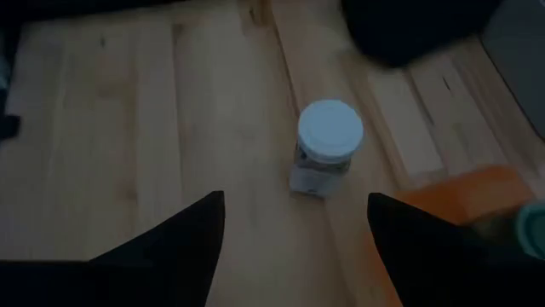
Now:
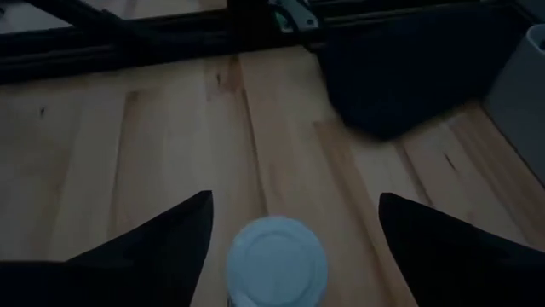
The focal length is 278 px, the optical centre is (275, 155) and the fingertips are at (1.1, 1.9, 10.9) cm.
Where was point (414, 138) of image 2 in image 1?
[419, 65]
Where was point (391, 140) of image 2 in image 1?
[399, 66]
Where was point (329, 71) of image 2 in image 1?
[351, 5]
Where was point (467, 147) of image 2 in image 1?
[462, 73]
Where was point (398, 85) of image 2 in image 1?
[410, 18]
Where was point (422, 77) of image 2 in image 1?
[431, 10]
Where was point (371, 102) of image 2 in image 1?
[386, 33]
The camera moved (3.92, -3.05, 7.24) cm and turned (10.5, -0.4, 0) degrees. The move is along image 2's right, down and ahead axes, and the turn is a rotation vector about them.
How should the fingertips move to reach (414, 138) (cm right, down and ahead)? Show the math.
Match in image 1: (419, 65)
Lens distortion: small
Corrected for the turn = (419, 65) rotated by (-10.5, 0.4, 0) degrees = (416, 118)
Shift in y = 118 - 138 = -20 px
Pixels from centre = 118 - 155 = -37 px
Depth = (focal length · move down - pixels from centre · move ahead) / shift = (278 · (-3.05) - (-37) · 7.24) / (-20) = (-847.9 - (-267.88)) / (-20) = -580.02 / (-20) = 29.0 cm
Right of the camera = (x - centre x) · depth / focal length = (414 - 275) · 29.0 / 278 = 14.5 cm
Down from the camera = (y - centre y) · depth / focal length = (138 - 155) · 29.0 / 278 = -1.8 cm
Offset = (right, down, depth) - fingertips = (14.5, -1.8, 29.0) - (1.1, 1.9, 10.9) = (13.4, -3.7, 18.1) cm
If I closed now, would that point be between the fingertips? no
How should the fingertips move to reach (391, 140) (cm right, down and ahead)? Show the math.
Match in image 1: (399, 66)
Lens distortion: small
Corrected for the turn = (399, 66) rotated by (-10.5, 0.4, 0) degrees = (396, 119)
Shift in y = 119 - 140 = -21 px
Pixels from centre = 119 - 155 = -36 px
Depth = (focal length · move down - pixels from centre · move ahead) / shift = (278 · (-3.05) - (-36) · 7.24) / (-21) = (-847.9 - (-260.64)) / (-21) = -587.26 / (-21) = 28.0 cm
Right of the camera = (x - centre x) · depth / focal length = (391 - 275) · 28.0 / 278 = 11.7 cm
Down from the camera = (y - centre y) · depth / focal length = (140 - 155) · 28.0 / 278 = -1.5 cm
Offset = (right, down, depth) - fingertips = (11.7, -1.5, 28.0) - (1.1, 1.9, 10.9) = (10.6, -3.4, 17.1) cm
If I closed now, would that point be between the fingertips? no
